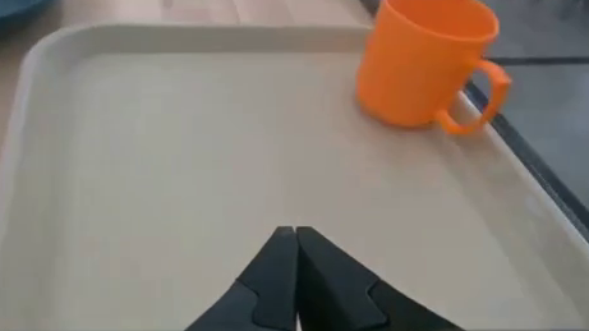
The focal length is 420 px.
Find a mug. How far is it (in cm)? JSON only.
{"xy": [437, 9], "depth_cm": 33.7}
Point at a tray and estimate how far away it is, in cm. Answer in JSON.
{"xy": [193, 141], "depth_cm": 30.5}
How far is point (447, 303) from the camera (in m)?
0.24
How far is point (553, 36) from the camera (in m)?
2.48
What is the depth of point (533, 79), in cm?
212.7
